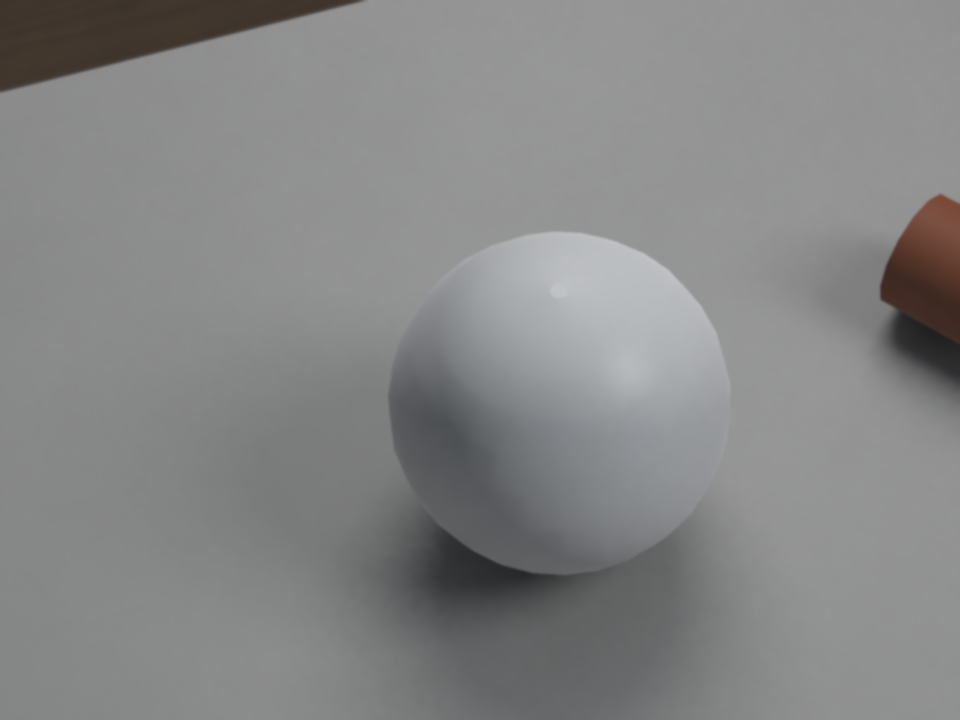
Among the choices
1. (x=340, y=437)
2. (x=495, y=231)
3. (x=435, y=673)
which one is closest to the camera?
(x=435, y=673)

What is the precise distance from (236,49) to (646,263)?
154 mm

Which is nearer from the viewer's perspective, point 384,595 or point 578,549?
point 578,549

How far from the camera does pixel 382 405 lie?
1.512ft

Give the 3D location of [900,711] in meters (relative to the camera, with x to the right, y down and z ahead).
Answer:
(0.075, 0.063, 0.414)

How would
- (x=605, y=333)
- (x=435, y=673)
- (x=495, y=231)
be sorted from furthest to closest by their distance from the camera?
(x=495, y=231) → (x=435, y=673) → (x=605, y=333)

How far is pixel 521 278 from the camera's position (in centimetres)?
40.0

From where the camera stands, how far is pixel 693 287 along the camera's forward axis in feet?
1.57

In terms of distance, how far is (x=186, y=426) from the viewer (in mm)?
459

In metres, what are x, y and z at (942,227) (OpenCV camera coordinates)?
(0.091, -0.026, 0.453)

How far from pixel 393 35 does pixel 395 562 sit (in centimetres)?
14.5

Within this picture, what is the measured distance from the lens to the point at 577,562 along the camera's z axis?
408 millimetres

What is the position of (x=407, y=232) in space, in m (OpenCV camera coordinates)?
(-0.015, -0.027, 0.490)

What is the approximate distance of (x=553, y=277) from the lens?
39.9cm

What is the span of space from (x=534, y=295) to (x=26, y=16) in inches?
46.87

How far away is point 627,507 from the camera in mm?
398

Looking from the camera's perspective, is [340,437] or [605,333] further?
[340,437]

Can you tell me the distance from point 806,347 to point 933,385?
0.03 m

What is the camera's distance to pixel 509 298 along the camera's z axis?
397mm

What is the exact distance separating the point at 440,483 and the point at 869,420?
9.9 centimetres

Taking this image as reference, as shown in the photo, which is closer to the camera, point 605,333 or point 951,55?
point 605,333

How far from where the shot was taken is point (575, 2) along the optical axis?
0.53 meters
